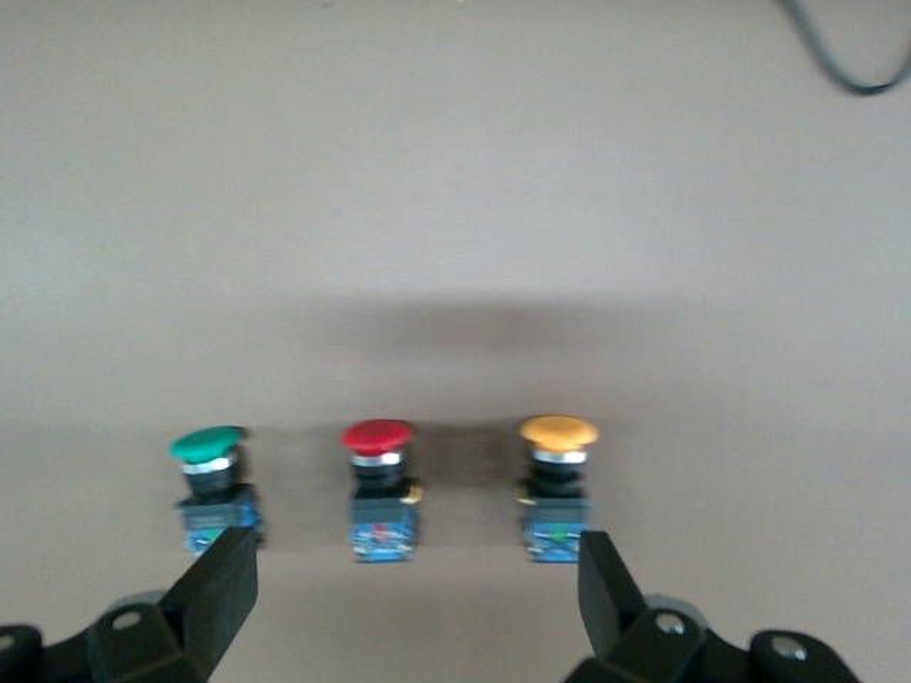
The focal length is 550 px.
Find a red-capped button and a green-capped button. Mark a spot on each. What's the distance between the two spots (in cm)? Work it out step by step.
Red-capped button: pixel (375, 437), depth ≈ 31.3 cm
Green-capped button: pixel (201, 447), depth ≈ 31.2 cm
Offset in the image plane ≈ 9.9 cm
Depth offset = 31.3 − 31.2 = 0.1 cm
Total distance = √(offset in the image plane² + depth offset²) = √(9.9² + 0.1²) = 9.9 cm
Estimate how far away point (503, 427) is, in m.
0.336
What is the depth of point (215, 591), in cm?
12.5
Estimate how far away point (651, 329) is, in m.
0.326
